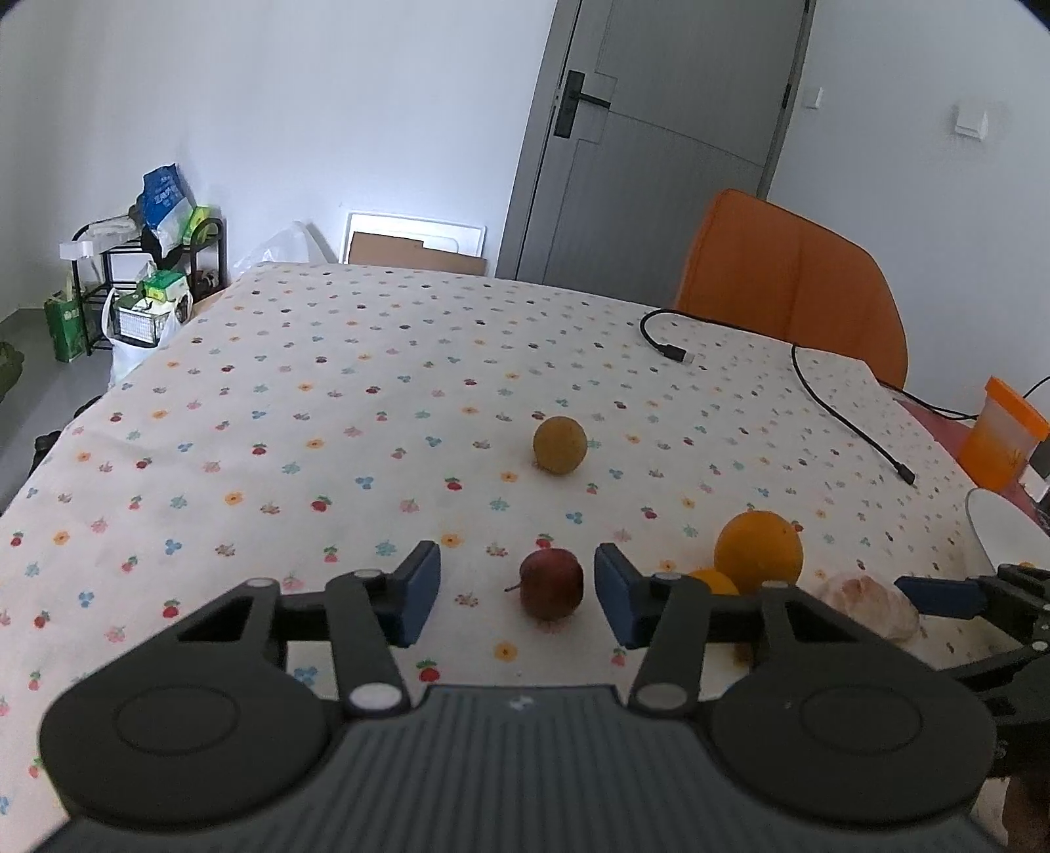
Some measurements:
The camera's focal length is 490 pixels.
In a 1x2 grid whose cells are indexed by increasing x, which cell contains the yellowish fruit at pixel (x=760, y=546), column 0 or column 1?
Column 1

Of the dark brown-red fruit at pixel (x=552, y=575) and the yellowish fruit at pixel (x=760, y=546), how many sit further left in the photo than the yellowish fruit at pixel (x=760, y=546): none or one?
One

